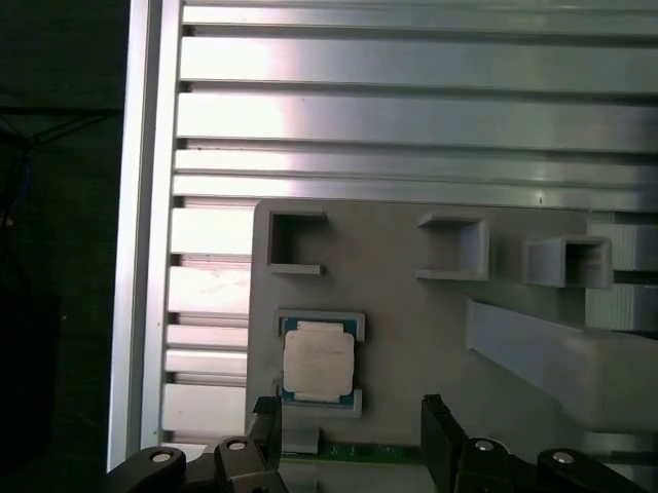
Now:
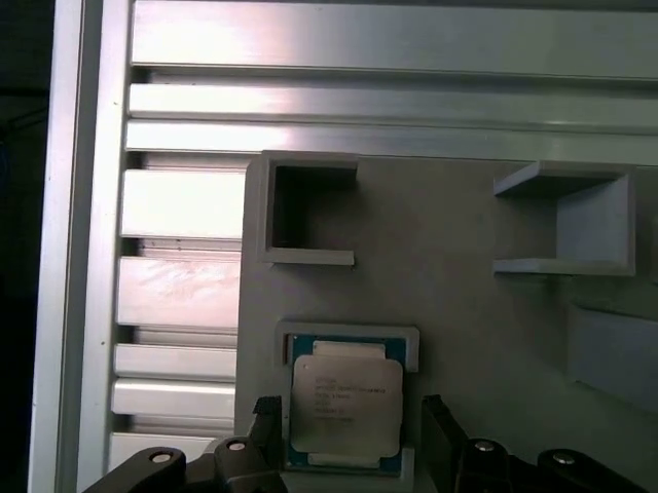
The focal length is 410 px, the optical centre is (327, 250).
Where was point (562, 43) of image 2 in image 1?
[466, 123]
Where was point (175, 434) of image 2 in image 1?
[208, 385]
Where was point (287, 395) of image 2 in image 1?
[280, 356]
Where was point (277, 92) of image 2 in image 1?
[274, 156]
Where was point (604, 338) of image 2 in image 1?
[480, 319]
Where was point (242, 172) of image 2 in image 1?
[251, 209]
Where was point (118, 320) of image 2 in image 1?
[169, 309]
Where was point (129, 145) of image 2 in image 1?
[175, 191]
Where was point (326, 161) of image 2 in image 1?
[303, 211]
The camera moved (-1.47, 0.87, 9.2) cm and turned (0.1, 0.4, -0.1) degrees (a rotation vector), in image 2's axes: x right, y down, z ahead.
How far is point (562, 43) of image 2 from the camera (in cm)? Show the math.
In image 1: (466, 123)
Lens distortion: small
Corrected for the turn = (466, 123) rotated by (-0.1, -0.4, 0.1) degrees = (463, 124)
Shift in x = 463 - 562 = -99 px
Pixels from centre = 463 - 327 = 136 px
Depth = (focal length * move right - pixels from centre * move ahead) / shift = (410 * (-1.47) - 136 * 9.2) / (-99) = (-602.7 - 1251.2) / (-99) = -1853.9 / (-99) = 18.7 cm
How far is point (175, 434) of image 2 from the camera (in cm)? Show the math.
In image 1: (208, 385)
Lens distortion: small
Corrected for the turn = (208, 385) rotated by (-0.1, -0.4, 0.1) degrees = (205, 386)
Shift in y = 386 - 434 = -48 px
Pixels from centre = 386 - 250 = 136 px
Depth = (focal length * move down - pixels from centre * move ahead) / shift = (410 * 0.87 - 136 * 9.2) / (-48) = (356.7 - 1251.2) / (-48) = -894.5 / (-48) = 18.6 cm
